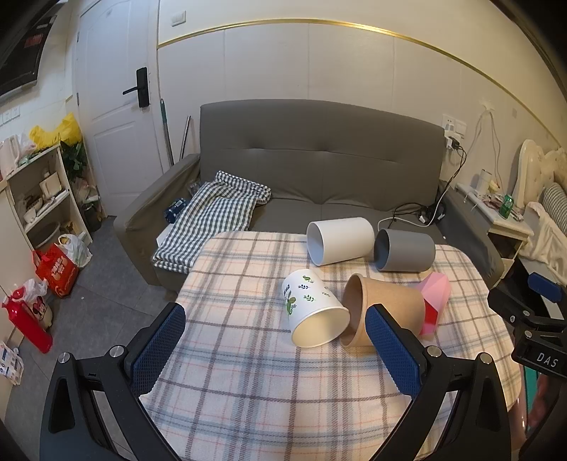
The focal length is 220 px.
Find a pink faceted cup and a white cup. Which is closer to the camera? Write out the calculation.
Pink faceted cup: pixel (434, 304), depth ≈ 21.4 cm
White cup: pixel (340, 240), depth ≈ 32.7 cm
Compare the depths: 21.4 < 32.7
Closer: pink faceted cup
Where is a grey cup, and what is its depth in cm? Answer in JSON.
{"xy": [406, 250], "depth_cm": 30.7}
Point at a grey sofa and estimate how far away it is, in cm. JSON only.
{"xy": [319, 170], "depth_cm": 90.2}
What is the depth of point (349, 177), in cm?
88.9
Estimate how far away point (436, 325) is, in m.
0.212
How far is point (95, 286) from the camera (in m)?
0.932
